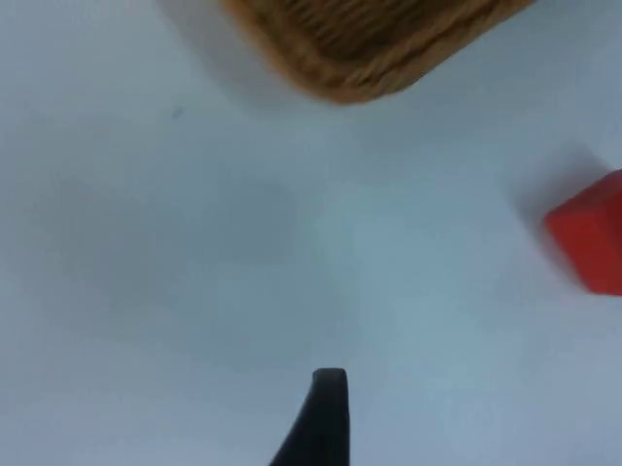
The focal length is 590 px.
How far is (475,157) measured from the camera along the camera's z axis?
0.994ft

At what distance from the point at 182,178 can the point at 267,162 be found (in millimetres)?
42

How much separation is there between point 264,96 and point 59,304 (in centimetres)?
13.9

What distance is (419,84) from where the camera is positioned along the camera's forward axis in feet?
0.994

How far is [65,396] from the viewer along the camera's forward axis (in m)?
0.277

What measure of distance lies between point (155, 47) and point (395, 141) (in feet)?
0.413

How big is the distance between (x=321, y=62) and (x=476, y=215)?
11.9cm

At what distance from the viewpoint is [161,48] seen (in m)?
0.292

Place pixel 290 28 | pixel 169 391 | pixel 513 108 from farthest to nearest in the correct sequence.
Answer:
1. pixel 513 108
2. pixel 169 391
3. pixel 290 28

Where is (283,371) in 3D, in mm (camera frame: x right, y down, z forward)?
(-15, 61, 287)

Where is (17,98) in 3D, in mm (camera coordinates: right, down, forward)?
(-141, -69, 285)

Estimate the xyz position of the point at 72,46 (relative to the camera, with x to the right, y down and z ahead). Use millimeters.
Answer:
(-116, -95, 289)

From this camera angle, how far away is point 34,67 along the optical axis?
11.28 inches

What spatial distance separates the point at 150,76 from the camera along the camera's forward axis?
29.1 centimetres

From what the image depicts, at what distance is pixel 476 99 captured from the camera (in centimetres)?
30.5

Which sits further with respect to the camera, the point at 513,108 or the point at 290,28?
the point at 513,108

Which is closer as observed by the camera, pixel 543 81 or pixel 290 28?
pixel 290 28

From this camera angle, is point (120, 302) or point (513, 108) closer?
point (120, 302)

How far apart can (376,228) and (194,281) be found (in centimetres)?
9.2

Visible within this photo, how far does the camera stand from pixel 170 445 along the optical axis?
28.0 centimetres

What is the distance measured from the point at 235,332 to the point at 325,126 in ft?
0.363

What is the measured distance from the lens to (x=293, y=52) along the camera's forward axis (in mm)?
232

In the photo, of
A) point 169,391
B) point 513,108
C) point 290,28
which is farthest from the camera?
point 513,108
